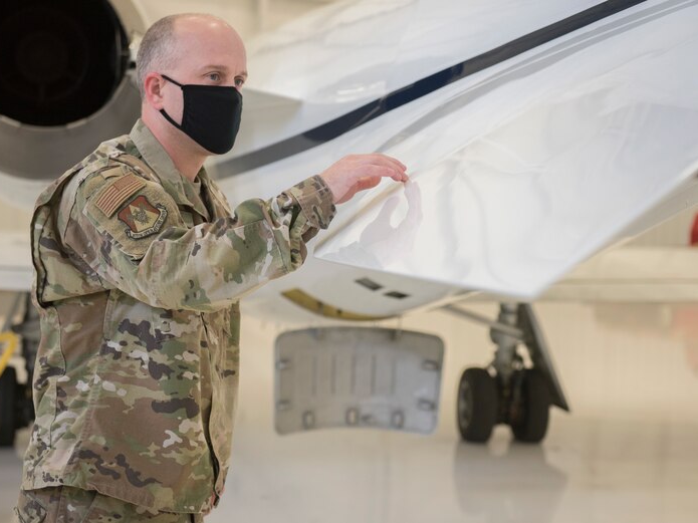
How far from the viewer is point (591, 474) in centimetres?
653

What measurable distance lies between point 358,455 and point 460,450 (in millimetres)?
738

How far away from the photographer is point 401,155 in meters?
3.29

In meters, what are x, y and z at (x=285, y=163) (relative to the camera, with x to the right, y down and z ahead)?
(-0.28, -0.44, 4.67)

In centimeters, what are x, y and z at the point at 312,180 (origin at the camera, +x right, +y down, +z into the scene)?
(-8, -18, 227)

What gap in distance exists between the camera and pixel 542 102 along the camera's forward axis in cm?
283

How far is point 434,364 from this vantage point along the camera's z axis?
19.4ft

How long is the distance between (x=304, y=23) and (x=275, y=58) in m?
0.23

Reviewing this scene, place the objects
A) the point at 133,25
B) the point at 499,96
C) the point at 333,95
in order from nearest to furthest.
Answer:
the point at 499,96, the point at 333,95, the point at 133,25

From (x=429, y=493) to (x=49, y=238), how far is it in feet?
13.0

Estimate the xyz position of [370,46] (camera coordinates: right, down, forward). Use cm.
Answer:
(9, -89, 431)

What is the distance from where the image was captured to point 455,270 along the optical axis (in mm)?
2212

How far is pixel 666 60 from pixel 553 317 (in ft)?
47.5

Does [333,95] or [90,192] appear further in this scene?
[333,95]

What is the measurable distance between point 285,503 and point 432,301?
5.09 feet

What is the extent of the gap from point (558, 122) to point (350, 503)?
11.6 feet

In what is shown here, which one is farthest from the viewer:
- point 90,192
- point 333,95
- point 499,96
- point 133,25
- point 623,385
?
point 623,385

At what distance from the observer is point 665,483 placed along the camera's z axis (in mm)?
6337

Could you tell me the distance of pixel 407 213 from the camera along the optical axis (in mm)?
2580

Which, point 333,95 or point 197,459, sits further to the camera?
point 333,95

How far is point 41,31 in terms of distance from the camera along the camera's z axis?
224 inches

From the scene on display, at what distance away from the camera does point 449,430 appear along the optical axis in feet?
25.4

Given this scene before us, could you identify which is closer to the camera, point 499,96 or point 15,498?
point 499,96
